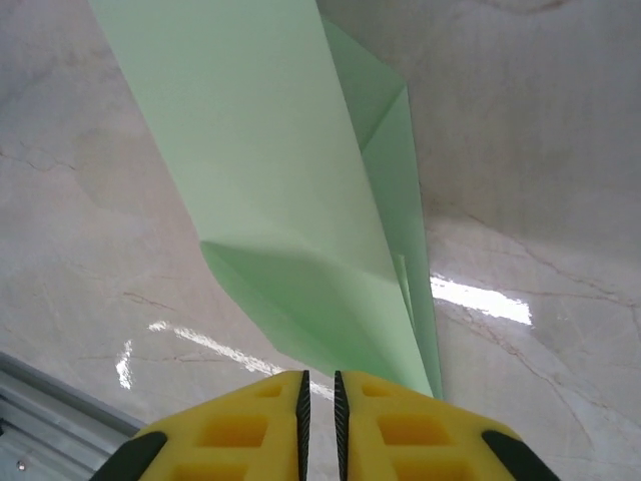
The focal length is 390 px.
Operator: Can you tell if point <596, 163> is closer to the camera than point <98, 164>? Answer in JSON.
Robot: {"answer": true}
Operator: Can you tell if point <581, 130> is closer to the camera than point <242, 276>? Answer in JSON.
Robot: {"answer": true}
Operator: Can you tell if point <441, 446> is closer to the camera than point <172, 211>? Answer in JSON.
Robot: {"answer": true}
